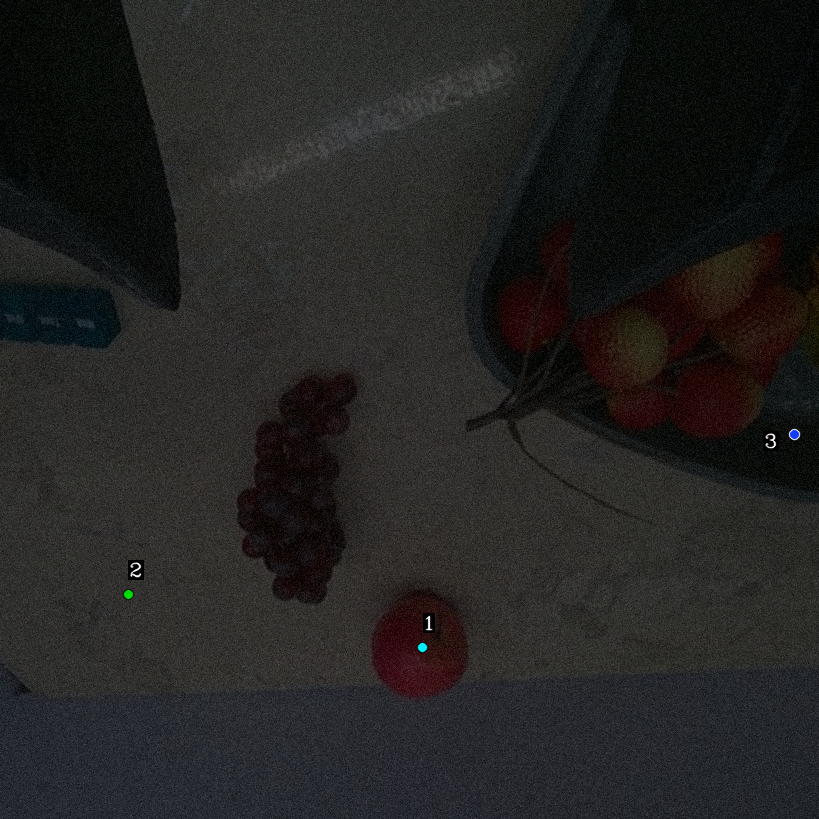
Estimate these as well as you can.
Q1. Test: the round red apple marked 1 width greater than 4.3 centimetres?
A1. Yes

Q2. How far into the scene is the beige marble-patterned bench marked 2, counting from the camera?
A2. 67.2 centimetres

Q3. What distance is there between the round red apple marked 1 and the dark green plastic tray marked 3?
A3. 29.4 centimetres

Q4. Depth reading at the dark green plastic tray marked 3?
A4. 37.4 centimetres

